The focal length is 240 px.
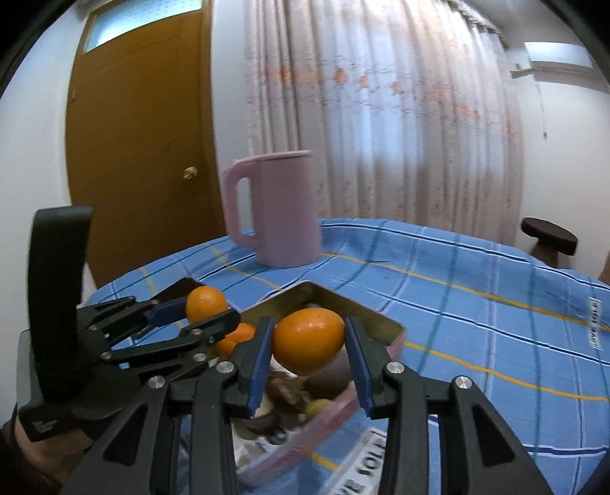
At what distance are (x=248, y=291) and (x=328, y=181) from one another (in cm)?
84.0

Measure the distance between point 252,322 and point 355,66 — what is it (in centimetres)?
125.4

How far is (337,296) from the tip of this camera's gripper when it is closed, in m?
0.144

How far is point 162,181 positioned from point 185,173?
4.49 inches

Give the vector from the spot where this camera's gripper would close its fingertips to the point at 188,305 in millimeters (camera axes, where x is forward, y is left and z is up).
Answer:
(37, 95, 2)

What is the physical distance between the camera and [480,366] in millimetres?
183

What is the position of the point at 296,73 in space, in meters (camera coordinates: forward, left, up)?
(0.806, 0.050, 0.858)

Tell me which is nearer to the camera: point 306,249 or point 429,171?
point 306,249

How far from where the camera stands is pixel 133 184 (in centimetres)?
78.1

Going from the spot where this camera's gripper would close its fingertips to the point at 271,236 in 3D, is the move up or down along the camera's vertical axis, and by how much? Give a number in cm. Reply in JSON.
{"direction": "up", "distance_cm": 8.4}

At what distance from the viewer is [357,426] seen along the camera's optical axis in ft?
0.517

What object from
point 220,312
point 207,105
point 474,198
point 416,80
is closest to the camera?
point 220,312

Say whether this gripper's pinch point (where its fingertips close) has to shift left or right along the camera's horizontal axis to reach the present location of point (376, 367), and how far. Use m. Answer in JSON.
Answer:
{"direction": "right", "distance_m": 0.024}

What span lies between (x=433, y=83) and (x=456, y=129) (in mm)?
350

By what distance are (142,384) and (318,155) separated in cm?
105.8

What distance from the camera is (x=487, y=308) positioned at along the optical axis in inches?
10.41

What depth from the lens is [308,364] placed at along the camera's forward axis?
105 mm

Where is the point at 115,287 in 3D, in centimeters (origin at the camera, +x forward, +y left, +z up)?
(34.6, 38.0, -5.0)

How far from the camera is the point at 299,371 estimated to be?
107mm

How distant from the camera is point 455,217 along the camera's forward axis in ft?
4.417

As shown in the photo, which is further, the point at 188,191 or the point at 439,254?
the point at 188,191

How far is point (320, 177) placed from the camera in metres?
1.022

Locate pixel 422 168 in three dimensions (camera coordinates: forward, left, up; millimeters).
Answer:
(1182, -679, 555)

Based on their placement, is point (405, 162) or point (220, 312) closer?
point (220, 312)

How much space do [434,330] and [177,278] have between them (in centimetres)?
43.8

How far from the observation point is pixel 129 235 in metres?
0.837

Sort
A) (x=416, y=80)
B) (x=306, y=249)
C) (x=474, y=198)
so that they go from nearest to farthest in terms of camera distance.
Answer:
1. (x=306, y=249)
2. (x=416, y=80)
3. (x=474, y=198)
